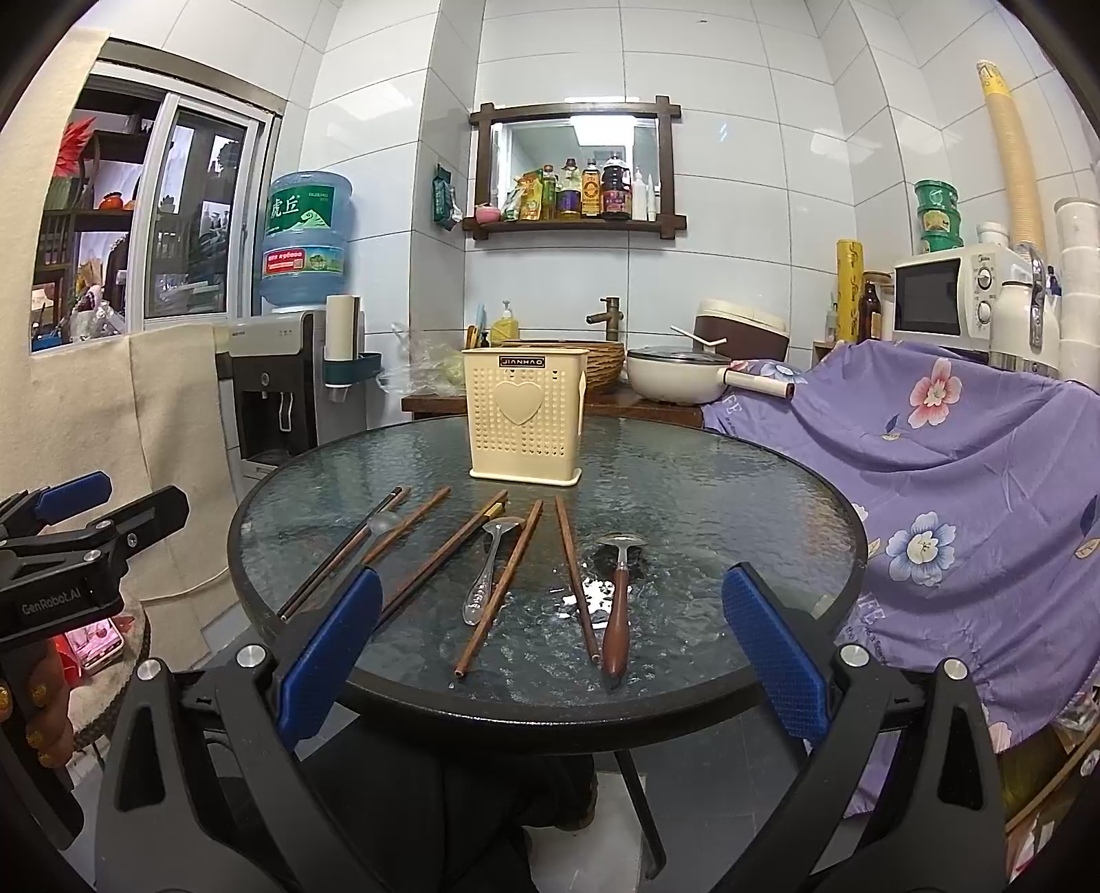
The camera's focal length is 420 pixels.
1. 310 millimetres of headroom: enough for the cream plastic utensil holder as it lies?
Yes
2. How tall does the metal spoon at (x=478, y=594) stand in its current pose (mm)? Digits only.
16
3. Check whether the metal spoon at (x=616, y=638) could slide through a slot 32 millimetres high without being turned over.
Yes
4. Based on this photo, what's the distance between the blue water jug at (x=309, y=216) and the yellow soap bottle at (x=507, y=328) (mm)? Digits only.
759
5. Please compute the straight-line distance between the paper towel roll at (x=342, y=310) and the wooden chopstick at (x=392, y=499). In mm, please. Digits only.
713
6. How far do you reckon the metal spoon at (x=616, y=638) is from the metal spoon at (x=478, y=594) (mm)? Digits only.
102
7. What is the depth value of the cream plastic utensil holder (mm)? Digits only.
478
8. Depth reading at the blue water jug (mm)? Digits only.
870
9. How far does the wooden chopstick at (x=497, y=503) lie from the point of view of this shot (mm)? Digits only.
435
